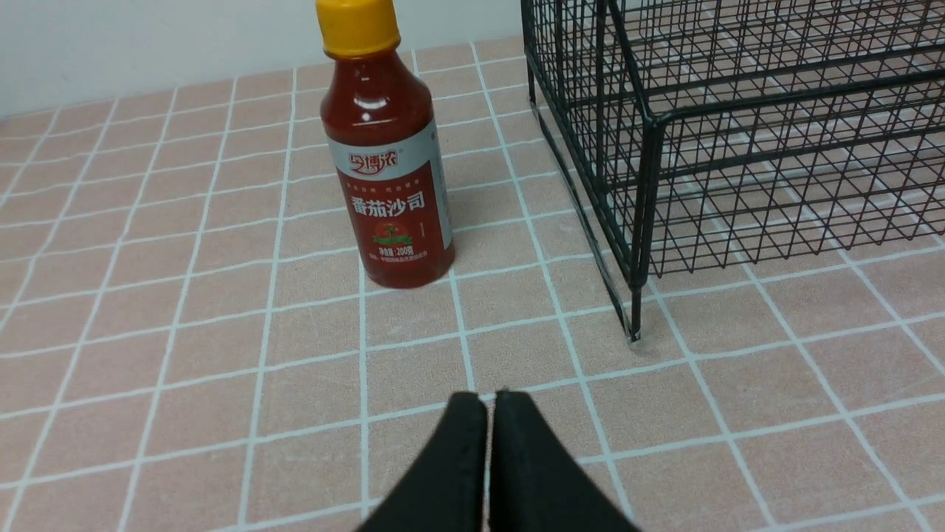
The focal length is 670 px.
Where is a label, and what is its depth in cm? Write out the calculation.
Location: (391, 196)
Endpoints: (347, 205), (444, 187)
Size in the image = √((444 − 347)² + (205 − 187)²) = 99 px
Real size ≈ 4.6 cm
Distance from the camera = focal length × real size / size in the image = 670 × 4.6 / 99 = 31.1 cm
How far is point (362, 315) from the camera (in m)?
0.328
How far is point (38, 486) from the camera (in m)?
0.272
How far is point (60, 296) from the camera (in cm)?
35.9
